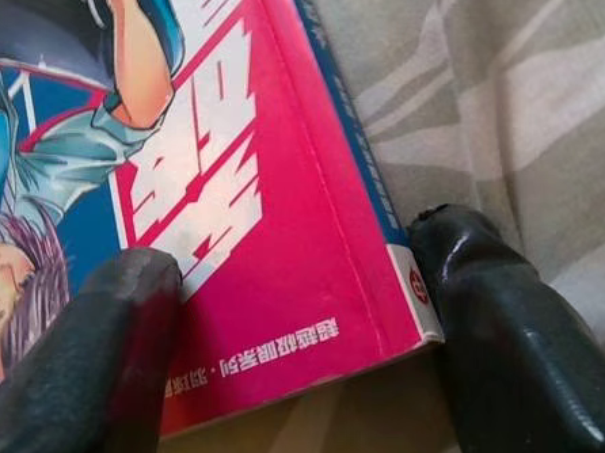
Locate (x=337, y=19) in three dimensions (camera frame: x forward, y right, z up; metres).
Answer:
(0.098, 0.006, 0.037)

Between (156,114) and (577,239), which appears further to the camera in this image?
(156,114)

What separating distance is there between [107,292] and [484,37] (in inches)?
2.85

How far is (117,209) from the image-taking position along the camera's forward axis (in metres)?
0.10

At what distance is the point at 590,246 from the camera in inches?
3.11

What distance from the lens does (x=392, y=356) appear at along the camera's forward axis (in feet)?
0.25

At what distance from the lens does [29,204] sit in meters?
0.11

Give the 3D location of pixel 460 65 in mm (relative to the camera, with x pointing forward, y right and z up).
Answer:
(88, 25, 26)

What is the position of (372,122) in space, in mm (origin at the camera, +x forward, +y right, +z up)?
(92, 12, 18)

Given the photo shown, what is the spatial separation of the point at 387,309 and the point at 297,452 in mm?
34

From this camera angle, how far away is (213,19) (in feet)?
0.34

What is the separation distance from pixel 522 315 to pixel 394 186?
2.9 cm

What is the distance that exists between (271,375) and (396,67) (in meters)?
0.06

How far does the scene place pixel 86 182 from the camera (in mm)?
106

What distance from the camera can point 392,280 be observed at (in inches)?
3.09

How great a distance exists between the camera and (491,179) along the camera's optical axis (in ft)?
0.28

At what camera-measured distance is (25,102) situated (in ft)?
0.39

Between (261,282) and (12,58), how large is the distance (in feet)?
0.27

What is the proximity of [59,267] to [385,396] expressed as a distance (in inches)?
2.58

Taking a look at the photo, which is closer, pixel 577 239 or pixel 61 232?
pixel 577 239
